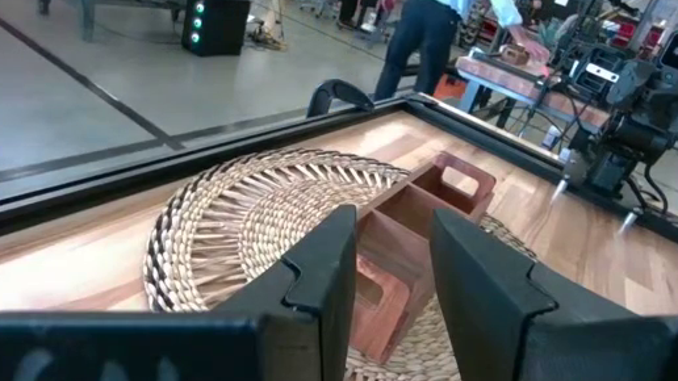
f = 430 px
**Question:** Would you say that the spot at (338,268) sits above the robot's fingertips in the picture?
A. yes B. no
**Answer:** B.

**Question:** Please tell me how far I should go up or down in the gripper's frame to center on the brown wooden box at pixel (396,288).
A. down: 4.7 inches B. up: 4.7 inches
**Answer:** A.

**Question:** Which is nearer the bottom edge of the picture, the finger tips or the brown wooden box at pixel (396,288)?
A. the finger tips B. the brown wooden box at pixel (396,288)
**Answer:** B.

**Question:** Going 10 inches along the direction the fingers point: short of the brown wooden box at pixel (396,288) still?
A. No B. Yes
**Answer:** A.

